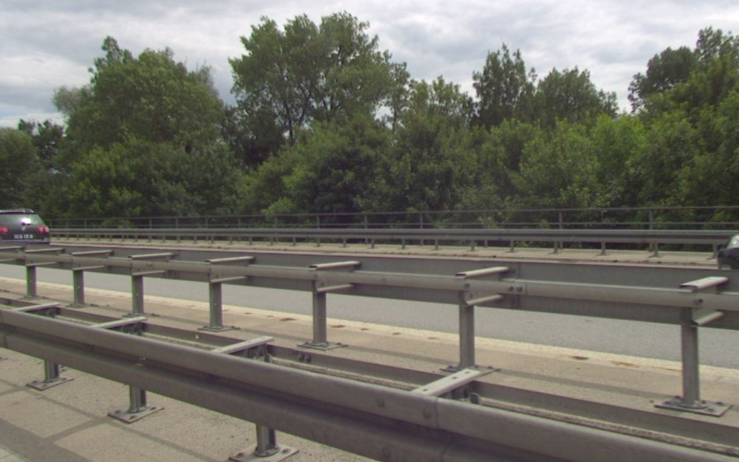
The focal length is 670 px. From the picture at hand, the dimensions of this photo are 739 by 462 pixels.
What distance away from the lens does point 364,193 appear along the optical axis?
115 ft

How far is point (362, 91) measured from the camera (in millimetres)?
69645

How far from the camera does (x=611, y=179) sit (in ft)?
98.2

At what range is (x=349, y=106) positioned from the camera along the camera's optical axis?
69613mm

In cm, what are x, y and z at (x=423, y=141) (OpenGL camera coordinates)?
(278, 452, -3471)

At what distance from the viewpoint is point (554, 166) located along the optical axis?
2928cm

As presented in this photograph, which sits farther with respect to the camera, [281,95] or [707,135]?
[281,95]

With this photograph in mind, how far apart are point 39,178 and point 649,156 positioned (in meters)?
67.4

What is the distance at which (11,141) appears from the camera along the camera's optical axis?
245 ft

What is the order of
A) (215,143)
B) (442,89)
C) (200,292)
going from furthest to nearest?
(215,143) → (442,89) → (200,292)

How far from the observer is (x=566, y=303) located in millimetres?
4170

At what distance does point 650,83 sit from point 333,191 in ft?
134

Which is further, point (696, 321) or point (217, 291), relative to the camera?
point (217, 291)

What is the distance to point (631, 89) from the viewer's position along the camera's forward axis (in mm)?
63172

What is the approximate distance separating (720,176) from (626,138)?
7810 mm

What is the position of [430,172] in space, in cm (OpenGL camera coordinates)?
(293, 273, -3226)

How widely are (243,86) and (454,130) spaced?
46.4 metres

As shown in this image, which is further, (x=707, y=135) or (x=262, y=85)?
(x=262, y=85)

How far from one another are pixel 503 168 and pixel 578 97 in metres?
38.9

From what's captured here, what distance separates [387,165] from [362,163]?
1726 mm

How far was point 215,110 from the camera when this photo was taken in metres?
68.1

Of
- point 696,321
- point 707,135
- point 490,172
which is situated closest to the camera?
point 696,321

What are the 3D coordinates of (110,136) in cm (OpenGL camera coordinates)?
(-2398, 855, -6233)
